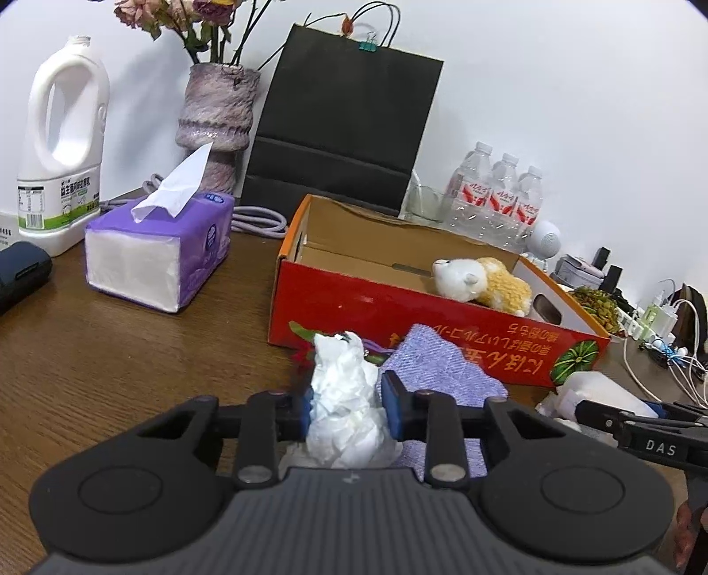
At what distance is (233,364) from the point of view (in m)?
0.216

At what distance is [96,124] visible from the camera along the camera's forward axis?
9.63 inches

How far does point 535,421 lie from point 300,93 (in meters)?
0.512

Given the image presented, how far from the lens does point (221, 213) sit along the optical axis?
29.1 centimetres

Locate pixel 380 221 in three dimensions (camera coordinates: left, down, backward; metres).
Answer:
(-0.036, -0.099, -0.429)

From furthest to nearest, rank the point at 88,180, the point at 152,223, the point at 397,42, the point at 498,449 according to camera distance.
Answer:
1. the point at 397,42
2. the point at 88,180
3. the point at 152,223
4. the point at 498,449

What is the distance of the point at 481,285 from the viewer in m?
0.385

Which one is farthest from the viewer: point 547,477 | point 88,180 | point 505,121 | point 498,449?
point 505,121

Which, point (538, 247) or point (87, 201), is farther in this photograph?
point (538, 247)

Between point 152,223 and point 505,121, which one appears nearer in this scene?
point 152,223

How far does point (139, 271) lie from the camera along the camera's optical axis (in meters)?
0.220

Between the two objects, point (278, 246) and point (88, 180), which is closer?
point (88, 180)

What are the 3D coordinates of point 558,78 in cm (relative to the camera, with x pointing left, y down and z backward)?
(-43.9, -46.6, -49.0)

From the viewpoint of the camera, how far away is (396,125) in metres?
0.460

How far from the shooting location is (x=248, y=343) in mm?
240

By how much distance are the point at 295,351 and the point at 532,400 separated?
217 millimetres

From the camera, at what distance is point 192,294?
261mm

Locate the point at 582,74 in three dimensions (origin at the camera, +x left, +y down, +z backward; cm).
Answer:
(-51.3, -49.8, -47.5)

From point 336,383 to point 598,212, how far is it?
2.722 ft

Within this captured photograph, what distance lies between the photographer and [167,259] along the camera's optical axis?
0.217 meters

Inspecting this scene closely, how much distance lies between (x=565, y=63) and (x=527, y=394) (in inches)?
27.47

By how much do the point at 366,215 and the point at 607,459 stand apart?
0.401 meters

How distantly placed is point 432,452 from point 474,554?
1.25 inches
